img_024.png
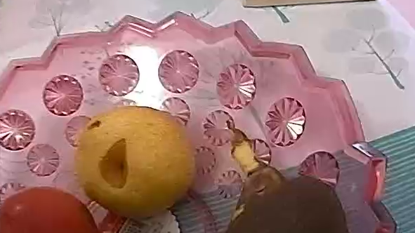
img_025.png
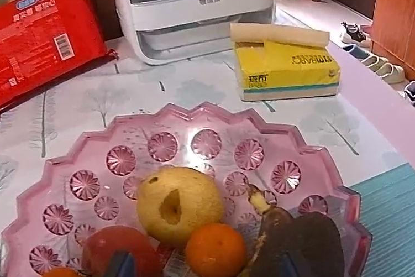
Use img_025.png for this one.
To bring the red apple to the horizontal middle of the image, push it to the right.
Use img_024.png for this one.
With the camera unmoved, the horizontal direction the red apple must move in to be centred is right.
